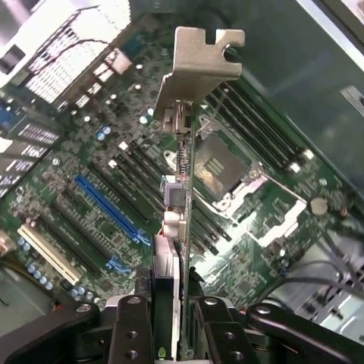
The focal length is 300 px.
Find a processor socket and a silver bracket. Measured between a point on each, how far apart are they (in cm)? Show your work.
Processor socket: at (224, 163), depth: about 33.0 cm
Silver bracket: at (203, 54), depth: about 9.7 cm
Difference in the image plane: about 6.6 cm
Depth difference = 33.0 - 9.7 = 23.3 cm
Straight-line distance = sqrt(difference in the image plane^2 + depth difference^2) = sqrt(6.6^2 + 23.3^2) = 24.2 cm
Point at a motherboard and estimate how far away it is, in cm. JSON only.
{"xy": [100, 152], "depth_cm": 33.1}
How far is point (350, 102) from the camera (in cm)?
23.0
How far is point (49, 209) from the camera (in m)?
0.33
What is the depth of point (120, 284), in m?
0.34
